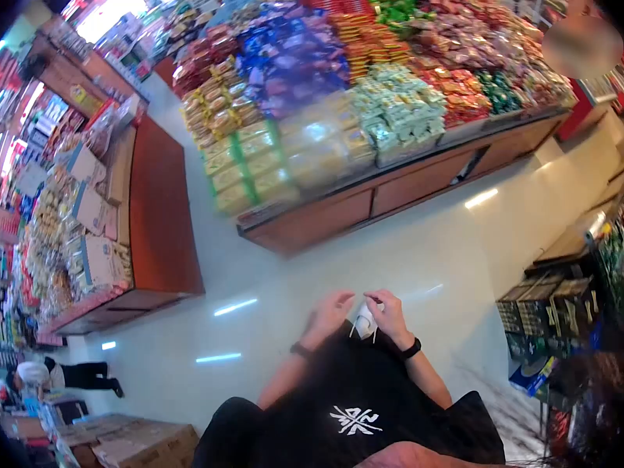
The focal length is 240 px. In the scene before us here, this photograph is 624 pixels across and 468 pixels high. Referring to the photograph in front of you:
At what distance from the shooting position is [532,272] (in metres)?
1.124

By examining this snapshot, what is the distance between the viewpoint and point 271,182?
77.4 centimetres

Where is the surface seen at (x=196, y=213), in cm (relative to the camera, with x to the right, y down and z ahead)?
(-102.4, -18.1, 195.3)

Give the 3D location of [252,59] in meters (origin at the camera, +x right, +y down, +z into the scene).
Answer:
(-0.198, -0.583, 0.625)

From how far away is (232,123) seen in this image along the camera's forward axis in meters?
0.744

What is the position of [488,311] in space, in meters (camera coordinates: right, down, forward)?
(1.174, 0.516, 1.209)

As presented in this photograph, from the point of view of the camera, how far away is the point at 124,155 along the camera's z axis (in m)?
1.177

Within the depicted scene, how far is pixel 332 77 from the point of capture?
718 mm

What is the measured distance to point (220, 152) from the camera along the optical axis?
2.413 feet

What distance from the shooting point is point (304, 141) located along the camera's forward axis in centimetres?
73.2

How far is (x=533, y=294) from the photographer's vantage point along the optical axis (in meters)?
0.845

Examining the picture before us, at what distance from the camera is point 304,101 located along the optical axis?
719 millimetres

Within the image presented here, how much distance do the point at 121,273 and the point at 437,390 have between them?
1.409m
